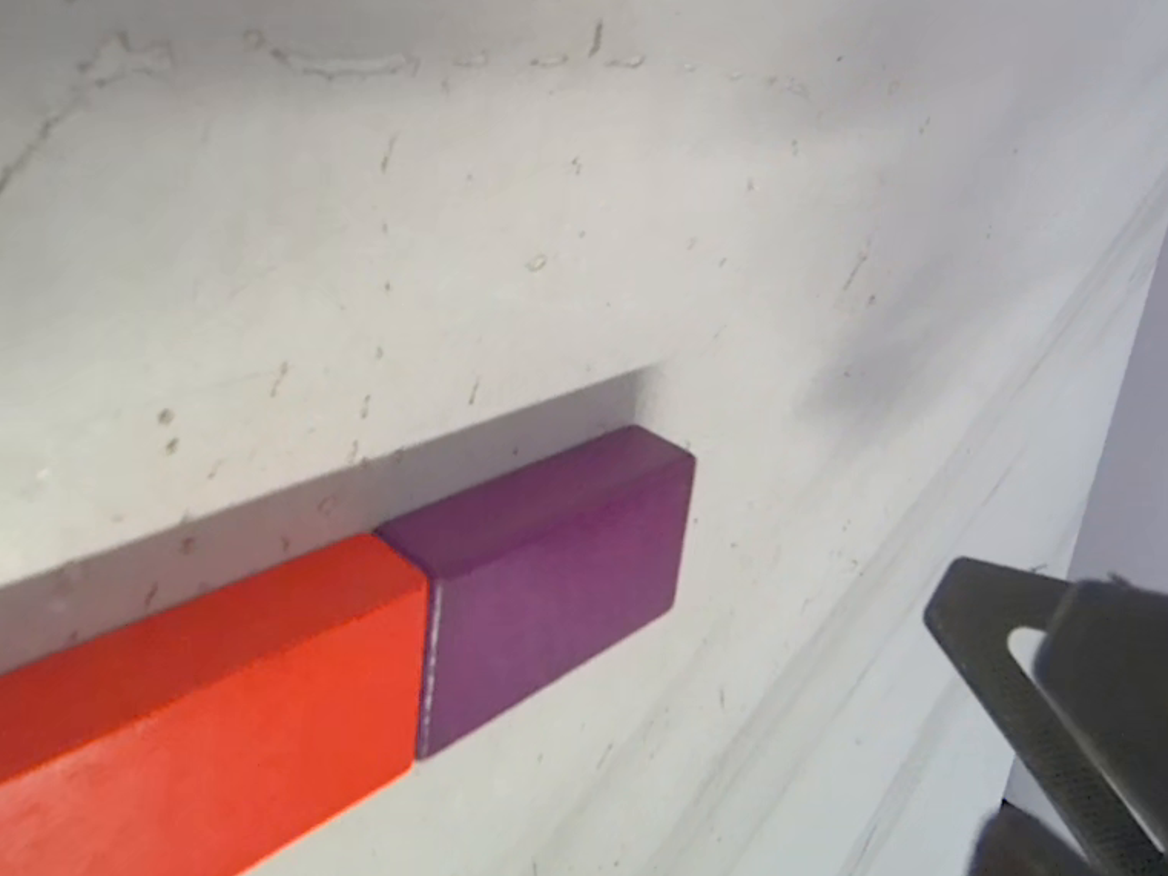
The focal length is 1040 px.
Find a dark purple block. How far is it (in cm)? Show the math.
Location: (554, 549)
Edge pixels: (504, 476), (579, 663)
Size in pixels = √((579 - 504)² + (663 - 476)²) = 201 px
True size ≈ 3.1 cm
Distance from the camera = focal length × true size / size in pixels = 1040 × 3.1 / 201 = 16.0 cm
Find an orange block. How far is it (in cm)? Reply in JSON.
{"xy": [114, 773], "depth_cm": 10.7}
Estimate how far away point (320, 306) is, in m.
0.128
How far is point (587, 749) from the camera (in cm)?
20.7
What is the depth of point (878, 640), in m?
0.313
